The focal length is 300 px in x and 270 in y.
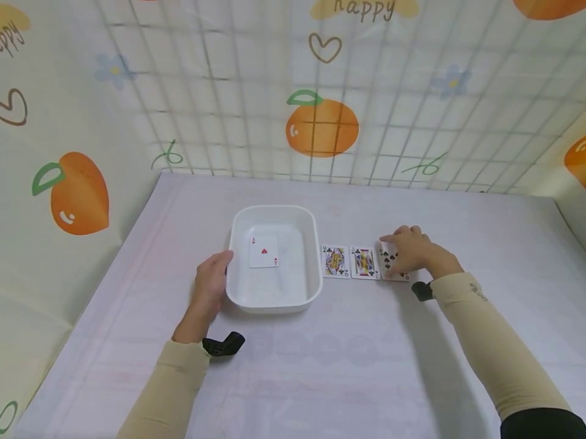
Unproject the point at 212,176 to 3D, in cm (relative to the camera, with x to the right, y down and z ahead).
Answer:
(-21.2, -12.8, 81.5)

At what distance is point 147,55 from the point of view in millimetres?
560

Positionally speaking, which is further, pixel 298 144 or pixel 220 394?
pixel 298 144

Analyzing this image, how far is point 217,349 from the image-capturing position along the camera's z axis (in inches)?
17.68

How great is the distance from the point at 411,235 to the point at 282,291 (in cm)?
26.5

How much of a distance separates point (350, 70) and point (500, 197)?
540mm

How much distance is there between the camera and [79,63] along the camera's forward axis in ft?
1.724

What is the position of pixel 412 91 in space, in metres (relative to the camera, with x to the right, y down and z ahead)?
(0.223, -0.267, 0.555)

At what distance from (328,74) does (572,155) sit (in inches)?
22.80

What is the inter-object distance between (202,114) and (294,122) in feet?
0.658

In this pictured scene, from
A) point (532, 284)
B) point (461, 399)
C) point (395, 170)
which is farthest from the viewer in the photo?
point (395, 170)

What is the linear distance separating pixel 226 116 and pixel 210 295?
1.365 ft

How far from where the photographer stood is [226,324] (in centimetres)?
53.3

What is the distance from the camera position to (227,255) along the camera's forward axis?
54.0 centimetres

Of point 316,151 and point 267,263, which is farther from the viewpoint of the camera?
point 316,151

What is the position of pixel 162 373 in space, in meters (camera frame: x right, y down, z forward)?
(-0.175, 0.230, 0.415)

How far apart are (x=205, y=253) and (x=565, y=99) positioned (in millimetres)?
771

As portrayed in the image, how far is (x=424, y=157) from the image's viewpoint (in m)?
0.687

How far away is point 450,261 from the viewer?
1.519 feet

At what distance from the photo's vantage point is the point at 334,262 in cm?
61.0

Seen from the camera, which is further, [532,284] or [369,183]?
[369,183]

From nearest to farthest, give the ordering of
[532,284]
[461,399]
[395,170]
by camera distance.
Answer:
1. [461,399]
2. [532,284]
3. [395,170]

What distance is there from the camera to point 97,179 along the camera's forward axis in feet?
1.951
